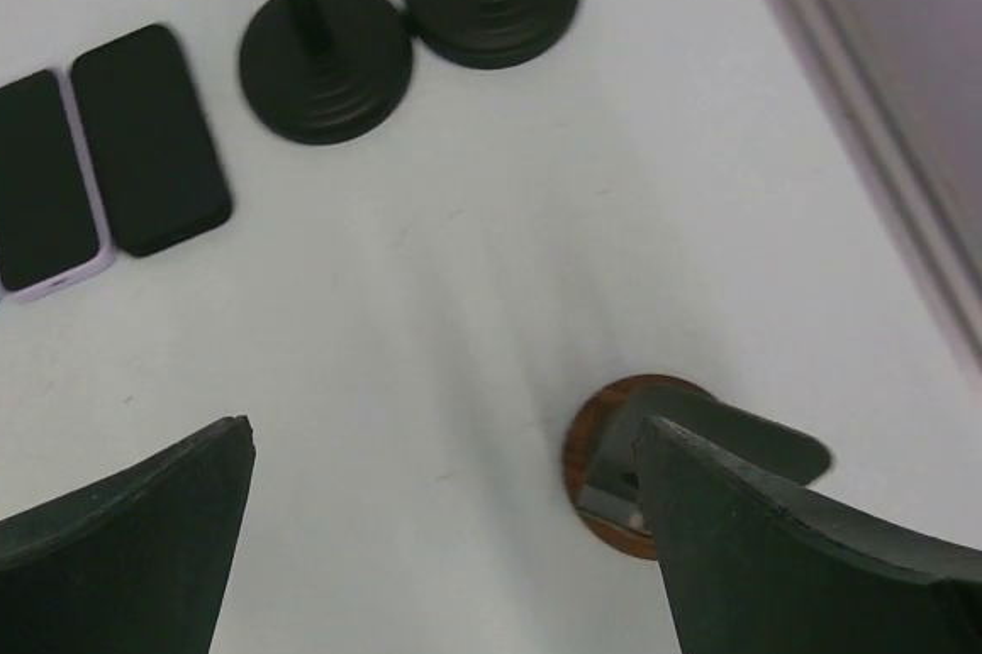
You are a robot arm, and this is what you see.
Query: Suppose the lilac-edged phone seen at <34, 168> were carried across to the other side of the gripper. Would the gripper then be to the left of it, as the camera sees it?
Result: yes
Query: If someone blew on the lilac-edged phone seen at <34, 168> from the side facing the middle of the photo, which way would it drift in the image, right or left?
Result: left
